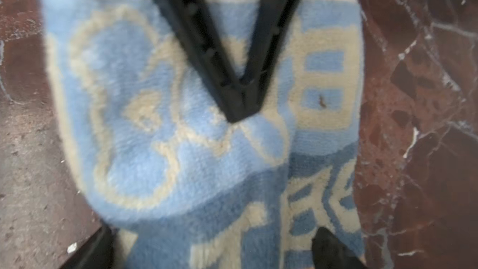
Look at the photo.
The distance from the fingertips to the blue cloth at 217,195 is 24 millimetres.
